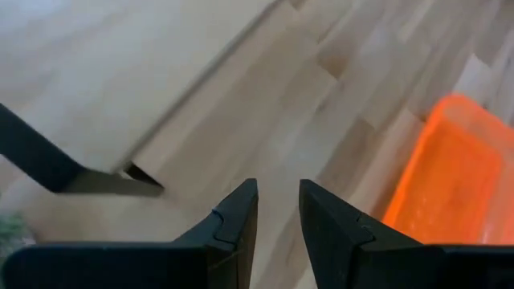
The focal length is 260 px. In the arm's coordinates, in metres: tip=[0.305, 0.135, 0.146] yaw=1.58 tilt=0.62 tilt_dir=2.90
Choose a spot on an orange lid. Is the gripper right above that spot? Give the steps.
Orange lid: pixel (452, 204)
Going straight down, the gripper lands at: (241, 204)
Offset right in the picture ~ 0.250 m
Offset up in the picture ~ 0.001 m
Picture right, in the arm's axes = (cos(yaw), sin(yaw)) = (cos(1.58), sin(1.58)) = (-0.009, 1.000)
Picture up, in the arm's axes = (-sin(yaw), cos(yaw)) = (-1.000, -0.009)
Move = offset right * picture right + offset up * picture up = 0.250 * (-0.009, 1.000) + 0.001 * (-1.000, -0.009) = (-0.003, 0.250) m
Target = tip + move = (0.305, 0.135) + (-0.003, 0.250) = (0.302, 0.385) m
Length of the move = sqrt((-0.003)**2 + 0.250**2) = 0.250 m
Lined up (within 0.02 m)? 0.250 >= 0.02, so no
